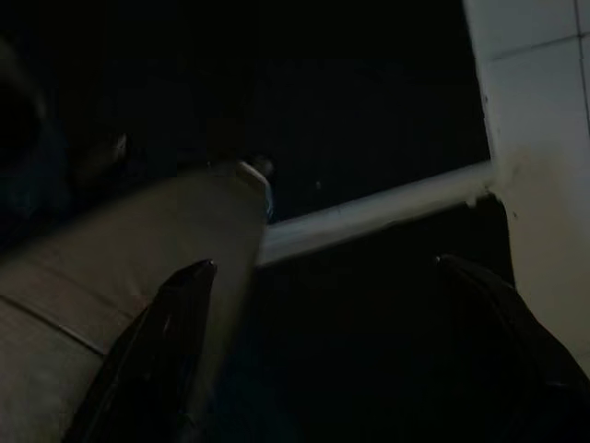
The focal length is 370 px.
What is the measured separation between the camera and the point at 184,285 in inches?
3.61

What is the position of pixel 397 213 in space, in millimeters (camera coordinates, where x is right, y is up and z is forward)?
(172, 6, 628)

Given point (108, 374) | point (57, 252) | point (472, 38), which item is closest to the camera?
point (108, 374)

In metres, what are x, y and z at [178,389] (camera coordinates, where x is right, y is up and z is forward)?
(-0.025, -0.036, 0.079)

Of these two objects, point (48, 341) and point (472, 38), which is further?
point (472, 38)

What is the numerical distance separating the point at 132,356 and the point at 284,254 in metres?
0.56

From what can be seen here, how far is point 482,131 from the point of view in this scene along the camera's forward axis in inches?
24.73

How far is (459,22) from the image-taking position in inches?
23.40

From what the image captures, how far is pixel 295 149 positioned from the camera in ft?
1.98

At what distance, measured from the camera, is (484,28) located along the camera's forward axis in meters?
0.60

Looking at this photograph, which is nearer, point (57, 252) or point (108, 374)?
point (108, 374)

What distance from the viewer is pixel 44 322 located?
0.283ft

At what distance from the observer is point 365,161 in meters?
0.62

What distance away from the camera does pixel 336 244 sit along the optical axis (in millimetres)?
641

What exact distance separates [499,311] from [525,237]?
0.71m

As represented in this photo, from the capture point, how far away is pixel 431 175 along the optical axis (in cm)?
63.3

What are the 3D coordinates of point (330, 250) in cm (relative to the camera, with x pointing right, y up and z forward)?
(6.0, -5.8, 64.4)

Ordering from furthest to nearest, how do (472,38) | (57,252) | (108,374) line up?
(472,38)
(57,252)
(108,374)

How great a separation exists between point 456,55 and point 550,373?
63.8cm

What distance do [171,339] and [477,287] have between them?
0.232ft

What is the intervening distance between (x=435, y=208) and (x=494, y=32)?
29.6 centimetres

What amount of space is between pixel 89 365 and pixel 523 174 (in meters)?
0.73
